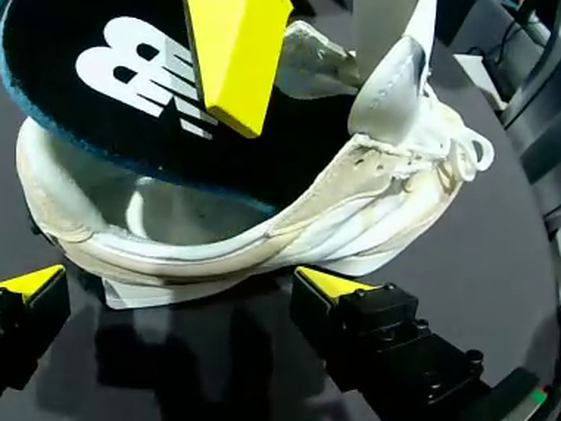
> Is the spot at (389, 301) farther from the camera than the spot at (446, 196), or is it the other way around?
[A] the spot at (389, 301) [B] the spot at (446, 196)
B
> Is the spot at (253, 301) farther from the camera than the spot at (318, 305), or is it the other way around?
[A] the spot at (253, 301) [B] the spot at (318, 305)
A
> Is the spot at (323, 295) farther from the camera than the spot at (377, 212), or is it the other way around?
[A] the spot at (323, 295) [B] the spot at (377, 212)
B
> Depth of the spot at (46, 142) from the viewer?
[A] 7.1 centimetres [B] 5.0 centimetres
A
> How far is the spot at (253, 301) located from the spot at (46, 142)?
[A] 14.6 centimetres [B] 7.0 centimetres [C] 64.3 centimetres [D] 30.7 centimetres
A
